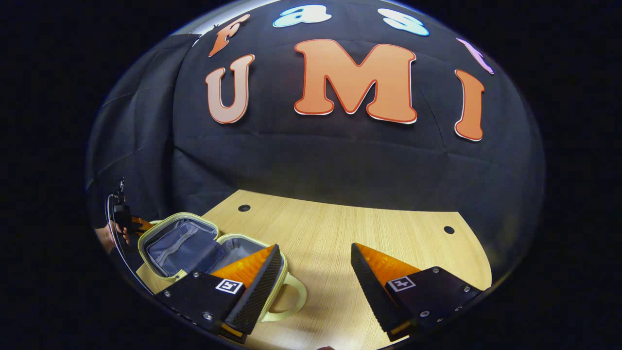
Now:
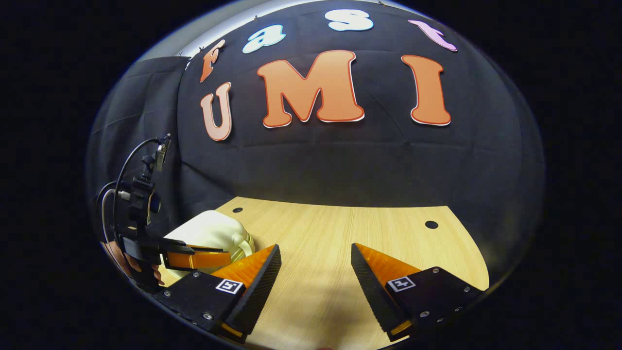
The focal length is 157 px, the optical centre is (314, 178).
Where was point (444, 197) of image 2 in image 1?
[459, 204]
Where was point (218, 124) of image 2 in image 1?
[228, 104]
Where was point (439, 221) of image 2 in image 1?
[454, 227]
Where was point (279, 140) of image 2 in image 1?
[310, 131]
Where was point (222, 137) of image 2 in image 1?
[231, 119]
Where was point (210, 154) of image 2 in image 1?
[212, 139]
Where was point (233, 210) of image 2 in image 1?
[239, 207]
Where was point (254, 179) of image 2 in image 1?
[268, 173]
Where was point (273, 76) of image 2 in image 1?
[316, 55]
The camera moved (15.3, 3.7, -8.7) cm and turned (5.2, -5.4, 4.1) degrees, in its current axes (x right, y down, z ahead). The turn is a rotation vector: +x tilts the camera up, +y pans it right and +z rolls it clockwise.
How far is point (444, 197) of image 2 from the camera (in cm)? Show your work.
In image 1: (459, 204)
Lens distortion: too large to triangulate
Estimated depth ≈ 48.1 cm
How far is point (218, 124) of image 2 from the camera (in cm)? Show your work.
In image 1: (228, 104)
Lens distortion: too large to triangulate
Estimated depth ≈ 59.3 cm
